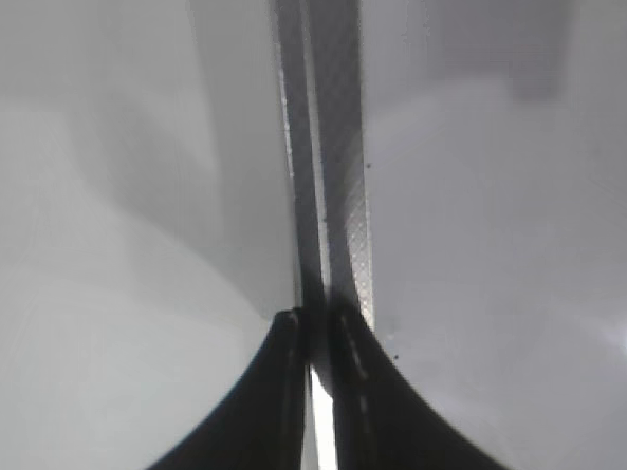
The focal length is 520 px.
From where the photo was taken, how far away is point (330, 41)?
98mm

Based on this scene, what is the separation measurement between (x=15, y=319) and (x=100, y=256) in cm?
2.5

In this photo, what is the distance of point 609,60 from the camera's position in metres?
0.104

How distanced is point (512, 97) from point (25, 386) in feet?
0.408

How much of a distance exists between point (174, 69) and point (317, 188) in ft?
0.120

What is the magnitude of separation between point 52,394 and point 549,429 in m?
0.126

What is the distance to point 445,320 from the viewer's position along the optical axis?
4.95 inches

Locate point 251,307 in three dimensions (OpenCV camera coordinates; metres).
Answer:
(-0.014, 0.017, 0.119)

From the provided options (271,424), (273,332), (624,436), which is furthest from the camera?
(624,436)

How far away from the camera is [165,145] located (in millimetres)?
103

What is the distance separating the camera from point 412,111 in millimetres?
104

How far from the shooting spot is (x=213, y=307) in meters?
0.118

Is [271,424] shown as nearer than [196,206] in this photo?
Yes

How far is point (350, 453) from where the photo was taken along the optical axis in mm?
78

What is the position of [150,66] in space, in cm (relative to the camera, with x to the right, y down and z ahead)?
(-3.1, -3.2, 9.7)

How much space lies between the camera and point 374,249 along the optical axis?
4.57 inches

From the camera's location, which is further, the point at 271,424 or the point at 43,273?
the point at 43,273

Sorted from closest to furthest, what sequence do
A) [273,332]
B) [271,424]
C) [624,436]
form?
[271,424], [273,332], [624,436]

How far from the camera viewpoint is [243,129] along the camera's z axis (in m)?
0.103

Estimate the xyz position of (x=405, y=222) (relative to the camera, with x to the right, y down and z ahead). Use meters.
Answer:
(0.020, -0.003, 0.114)

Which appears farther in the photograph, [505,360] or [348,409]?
[505,360]

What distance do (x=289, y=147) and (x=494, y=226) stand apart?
0.162 feet

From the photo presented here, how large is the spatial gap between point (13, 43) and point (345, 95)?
0.061 metres
